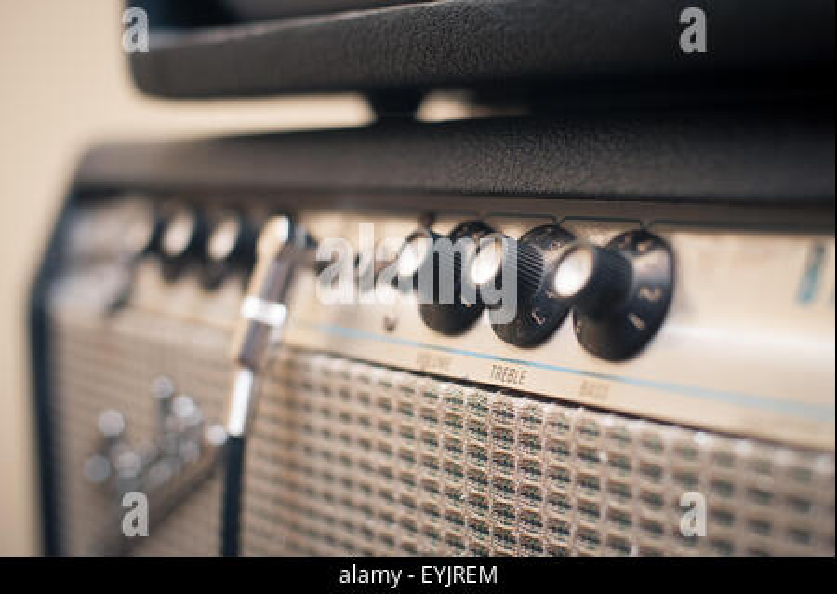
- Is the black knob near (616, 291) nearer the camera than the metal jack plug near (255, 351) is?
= Yes.
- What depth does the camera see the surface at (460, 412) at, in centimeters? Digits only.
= 29.3
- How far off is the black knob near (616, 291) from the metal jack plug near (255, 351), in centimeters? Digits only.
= 11.1
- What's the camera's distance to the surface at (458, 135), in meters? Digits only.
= 0.301
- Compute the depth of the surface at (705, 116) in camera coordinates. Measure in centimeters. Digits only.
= 26.0
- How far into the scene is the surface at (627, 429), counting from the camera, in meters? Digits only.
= 0.264
